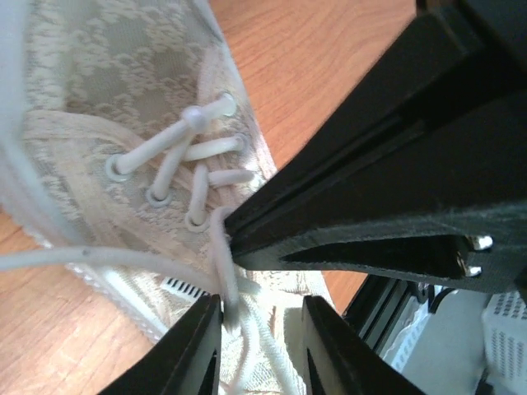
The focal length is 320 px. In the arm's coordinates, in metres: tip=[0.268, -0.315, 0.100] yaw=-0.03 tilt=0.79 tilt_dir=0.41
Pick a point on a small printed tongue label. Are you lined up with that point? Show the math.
Small printed tongue label: at (179, 288)
Going straight down, the gripper lands at: (248, 307)
Error right in the image ~ -0.009 m
Error up in the image ~ 0.000 m
Image right, in the arm's axes = (cos(yaw), sin(yaw)) = (cos(-0.03), sin(-0.03)) = (1.000, -0.030)
Image up, in the arm's axes = (-sin(yaw), cos(yaw)) = (0.030, 1.000)
Move = error right * image right + error up * image up = -0.009 * (1.000, -0.030) + 0.000 * (0.030, 1.000) = (-0.009, 0.000) m
Goal = tip + move = (0.268, -0.315) + (-0.009, 0.000) = (0.259, -0.315) m
Length of the move = sqrt((-0.009)**2 + 0.000**2) = 0.009 m
Lined up (within 0.02 m)? 0.009 < 0.02, so yes
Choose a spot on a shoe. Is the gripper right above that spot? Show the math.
Shoe: at (132, 143)
Going straight down, the gripper lands at: (248, 307)
Error right in the image ~ -0.021 m
Error up in the image ~ 0.050 m
Image right, in the arm's axes = (cos(yaw), sin(yaw)) = (cos(-0.03), sin(-0.03)) = (1.000, -0.030)
Image up, in the arm's axes = (-sin(yaw), cos(yaw)) = (0.030, 1.000)
Move = error right * image right + error up * image up = -0.021 * (1.000, -0.030) + 0.050 * (0.030, 1.000) = (-0.019, 0.051) m
Goal = tip + move = (0.268, -0.315) + (-0.019, 0.051) = (0.249, -0.264) m
Length of the move = sqrt((-0.019)**2 + 0.051**2) = 0.054 m
Lined up (within 0.02 m)? 0.054 >= 0.02, so no
